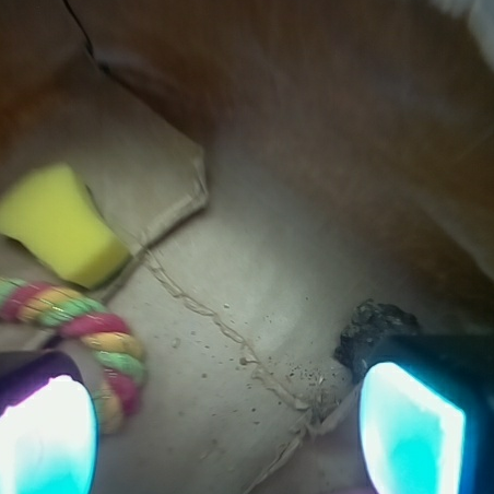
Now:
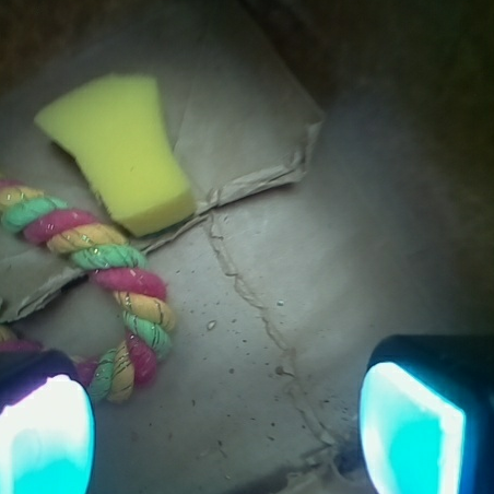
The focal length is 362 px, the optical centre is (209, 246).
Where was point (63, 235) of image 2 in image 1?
[27, 304]
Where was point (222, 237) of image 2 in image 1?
[162, 268]
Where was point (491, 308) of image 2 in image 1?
[395, 250]
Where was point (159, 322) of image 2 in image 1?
[125, 351]
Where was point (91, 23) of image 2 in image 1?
[11, 137]
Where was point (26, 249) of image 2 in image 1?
[3, 327]
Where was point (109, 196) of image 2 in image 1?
[54, 261]
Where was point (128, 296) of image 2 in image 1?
[93, 337]
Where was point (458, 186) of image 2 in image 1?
[325, 165]
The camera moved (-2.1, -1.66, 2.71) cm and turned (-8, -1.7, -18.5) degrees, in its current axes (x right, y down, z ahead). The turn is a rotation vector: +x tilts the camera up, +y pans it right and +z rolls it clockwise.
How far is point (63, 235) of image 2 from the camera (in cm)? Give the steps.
Match in image 1: (27, 304)
Lens distortion: small
Without the rotation = (27, 304) rotated by (8, 1.7, 18.5) degrees = (40, 196)
Parallax in y = 196 - 235 = -39 px
Pixels from centre = 196 - 246 = -50 px
Depth = (focal length * move down - pixels from centre * move ahead) / parallax = (362 * (-1.66) - (-50) * 2.71) / (-39) = (-600.92 - (-135.5)) / (-39) = -465.42 / (-39) = 11.9 cm
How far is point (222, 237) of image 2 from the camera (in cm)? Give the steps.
Match in image 1: (162, 268)
Lens distortion: small
Without the rotation = (162, 268) rotated by (8, 1.7, 18.5) degrees = (176, 204)
Parallax in x = 176 - 222 = -46 px
Pixels from centre = 176 - 209 = -33 px
Depth = (focal length * move right - pixels from centre * move ahead) / parallax = (362 * (-2.1) - (-33) * 2.71) / (-46) = (-760.2 - (-89.43)) / (-46) = -670.77 / (-46) = 14.6 cm
